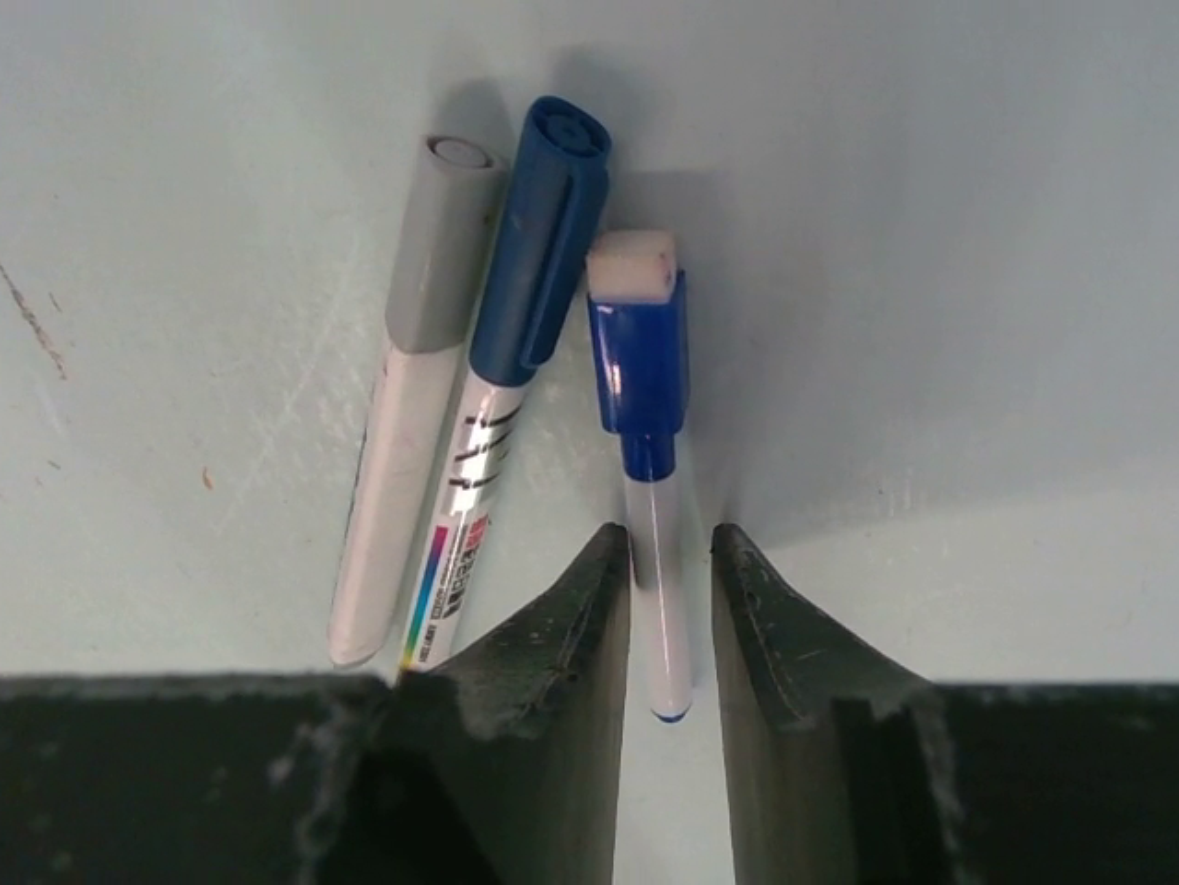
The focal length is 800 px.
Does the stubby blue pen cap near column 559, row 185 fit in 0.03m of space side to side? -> Yep
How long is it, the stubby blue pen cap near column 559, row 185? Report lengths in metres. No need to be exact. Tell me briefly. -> Best guess, 0.04m.
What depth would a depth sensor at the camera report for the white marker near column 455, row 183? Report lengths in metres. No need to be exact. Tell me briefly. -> Somewhere near 0.11m.
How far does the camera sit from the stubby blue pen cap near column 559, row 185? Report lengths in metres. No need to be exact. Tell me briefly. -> 0.10m, roughly.
